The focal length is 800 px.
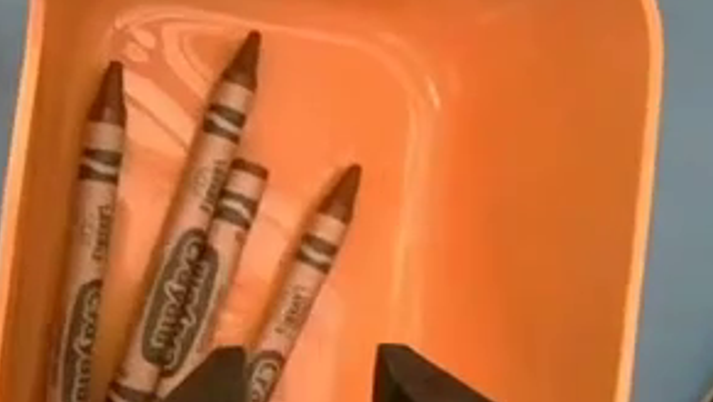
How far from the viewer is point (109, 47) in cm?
15.9

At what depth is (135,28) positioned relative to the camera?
16.2 cm

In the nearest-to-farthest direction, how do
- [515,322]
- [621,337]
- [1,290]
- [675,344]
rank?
[1,290]
[621,337]
[515,322]
[675,344]

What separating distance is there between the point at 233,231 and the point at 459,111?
0.056 m

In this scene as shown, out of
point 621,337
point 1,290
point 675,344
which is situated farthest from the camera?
point 675,344

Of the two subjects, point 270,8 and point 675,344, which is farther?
point 675,344

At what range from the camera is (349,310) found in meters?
0.177

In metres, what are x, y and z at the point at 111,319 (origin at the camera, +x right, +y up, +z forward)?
(-0.051, -0.024, 0.159)

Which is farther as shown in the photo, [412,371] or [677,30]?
[677,30]

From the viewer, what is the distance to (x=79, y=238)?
15.3 centimetres

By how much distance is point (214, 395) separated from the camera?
8.4 centimetres

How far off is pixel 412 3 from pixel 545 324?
6.9 centimetres

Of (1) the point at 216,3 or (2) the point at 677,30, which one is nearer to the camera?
(1) the point at 216,3

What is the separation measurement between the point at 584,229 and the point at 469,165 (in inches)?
1.40

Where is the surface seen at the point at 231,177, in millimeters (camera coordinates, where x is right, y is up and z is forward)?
(-26, 5, 162)

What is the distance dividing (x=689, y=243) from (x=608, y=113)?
0.290 ft

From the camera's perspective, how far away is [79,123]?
155 mm

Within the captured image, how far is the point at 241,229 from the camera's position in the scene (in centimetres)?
16.2

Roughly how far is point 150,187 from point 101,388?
0.140ft

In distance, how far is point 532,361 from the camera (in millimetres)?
154

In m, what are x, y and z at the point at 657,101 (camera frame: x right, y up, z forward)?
(0.049, 0.016, 0.143)

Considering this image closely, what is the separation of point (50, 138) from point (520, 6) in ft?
0.298

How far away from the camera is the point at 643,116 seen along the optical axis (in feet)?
0.467
